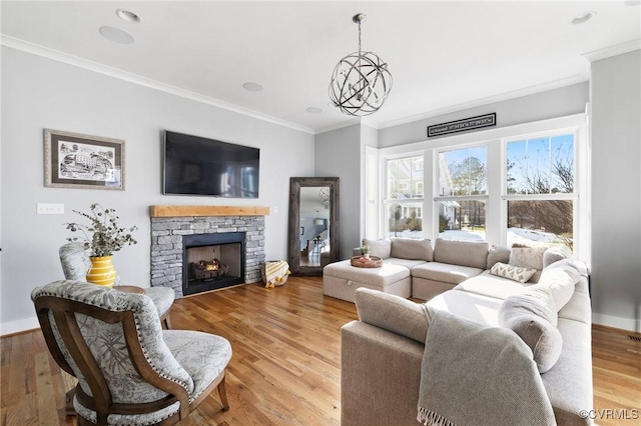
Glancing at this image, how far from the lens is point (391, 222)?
17.6 feet

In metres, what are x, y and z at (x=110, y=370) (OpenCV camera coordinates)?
(-0.84, 0.63, 1.10)

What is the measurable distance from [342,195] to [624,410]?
4.18 m

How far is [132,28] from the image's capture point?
2496mm

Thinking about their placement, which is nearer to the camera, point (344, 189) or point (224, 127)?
point (224, 127)

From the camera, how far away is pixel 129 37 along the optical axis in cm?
263

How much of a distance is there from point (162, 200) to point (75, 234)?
97cm

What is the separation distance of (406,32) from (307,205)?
329 cm

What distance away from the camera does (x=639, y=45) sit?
2691 millimetres

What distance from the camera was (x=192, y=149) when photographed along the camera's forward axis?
388 centimetres

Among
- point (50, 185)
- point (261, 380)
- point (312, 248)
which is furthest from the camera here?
point (312, 248)

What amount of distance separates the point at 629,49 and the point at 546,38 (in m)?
0.91

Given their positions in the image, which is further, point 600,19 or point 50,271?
point 50,271

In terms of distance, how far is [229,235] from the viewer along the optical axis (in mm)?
4359

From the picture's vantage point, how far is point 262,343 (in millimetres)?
2486

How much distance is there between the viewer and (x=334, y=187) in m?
5.24

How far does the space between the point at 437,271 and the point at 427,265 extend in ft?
0.97

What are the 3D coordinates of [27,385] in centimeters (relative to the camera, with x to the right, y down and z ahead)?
(-201, 119, 188)

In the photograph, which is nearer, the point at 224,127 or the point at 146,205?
the point at 146,205

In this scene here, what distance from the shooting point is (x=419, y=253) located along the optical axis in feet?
13.9

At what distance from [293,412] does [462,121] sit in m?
4.51

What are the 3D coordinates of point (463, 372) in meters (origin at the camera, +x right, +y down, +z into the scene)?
(0.53, 0.59, 1.01)

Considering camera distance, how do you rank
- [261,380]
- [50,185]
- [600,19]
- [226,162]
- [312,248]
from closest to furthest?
[261,380] → [600,19] → [50,185] → [226,162] → [312,248]
